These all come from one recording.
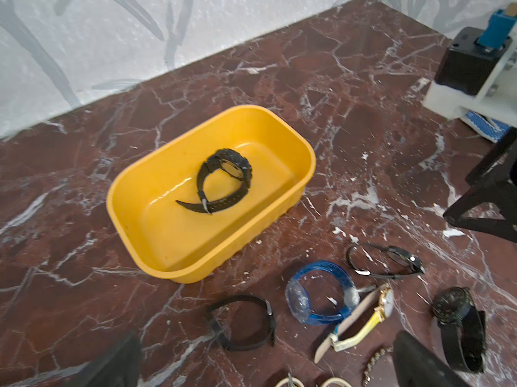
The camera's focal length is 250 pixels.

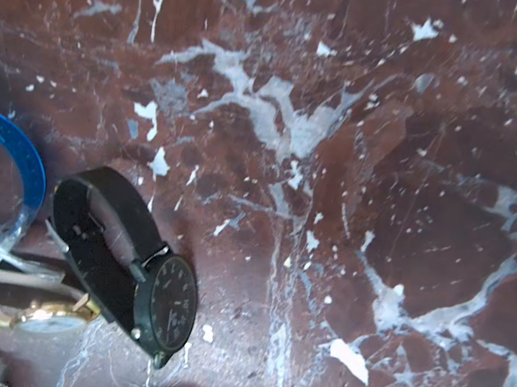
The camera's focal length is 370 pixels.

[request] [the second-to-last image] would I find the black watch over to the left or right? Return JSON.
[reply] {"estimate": "right"}
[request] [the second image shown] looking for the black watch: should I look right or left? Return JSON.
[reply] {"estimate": "left"}
